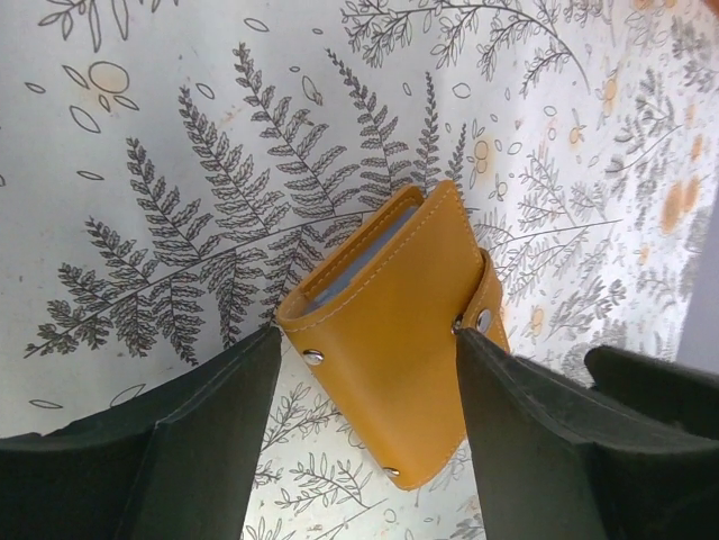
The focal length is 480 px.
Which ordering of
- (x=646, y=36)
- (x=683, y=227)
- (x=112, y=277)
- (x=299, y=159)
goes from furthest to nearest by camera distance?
(x=683, y=227) > (x=646, y=36) > (x=299, y=159) > (x=112, y=277)

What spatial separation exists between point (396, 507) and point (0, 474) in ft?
0.653

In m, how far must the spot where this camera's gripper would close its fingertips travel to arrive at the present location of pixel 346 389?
0.023

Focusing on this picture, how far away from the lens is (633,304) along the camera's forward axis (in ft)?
1.170

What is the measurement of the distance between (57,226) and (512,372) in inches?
4.15

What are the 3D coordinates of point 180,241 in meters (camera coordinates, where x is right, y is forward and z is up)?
(-0.047, 0.127, 0.007)

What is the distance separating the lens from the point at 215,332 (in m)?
0.139

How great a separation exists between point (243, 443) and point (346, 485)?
0.283 ft

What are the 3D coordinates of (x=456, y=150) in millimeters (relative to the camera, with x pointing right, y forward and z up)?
(38, 189, 47)

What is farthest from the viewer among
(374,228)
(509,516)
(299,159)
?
(374,228)

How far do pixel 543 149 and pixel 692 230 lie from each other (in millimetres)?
275

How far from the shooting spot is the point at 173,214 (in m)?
0.124

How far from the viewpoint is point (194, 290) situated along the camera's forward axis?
0.436 ft

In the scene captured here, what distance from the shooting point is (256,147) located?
0.135 metres

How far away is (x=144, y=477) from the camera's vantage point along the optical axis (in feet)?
0.225

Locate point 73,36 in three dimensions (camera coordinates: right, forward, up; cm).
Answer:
(-6.0, 10.3, 4.9)

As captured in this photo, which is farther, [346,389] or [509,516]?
[346,389]

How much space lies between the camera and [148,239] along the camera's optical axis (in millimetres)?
122

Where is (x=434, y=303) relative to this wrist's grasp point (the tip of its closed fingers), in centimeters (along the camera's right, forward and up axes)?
(2.5, 2.3, 0.8)

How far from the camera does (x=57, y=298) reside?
112mm

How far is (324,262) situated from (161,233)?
52 millimetres

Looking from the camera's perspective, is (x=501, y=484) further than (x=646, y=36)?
No

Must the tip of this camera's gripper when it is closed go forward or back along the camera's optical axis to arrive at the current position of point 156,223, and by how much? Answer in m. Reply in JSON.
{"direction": "back", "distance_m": 0.027}

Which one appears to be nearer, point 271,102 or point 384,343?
point 271,102

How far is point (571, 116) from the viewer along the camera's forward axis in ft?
0.786

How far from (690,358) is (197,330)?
54.4cm

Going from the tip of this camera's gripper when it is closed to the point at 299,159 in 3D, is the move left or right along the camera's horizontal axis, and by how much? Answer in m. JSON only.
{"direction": "left", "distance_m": 0.020}
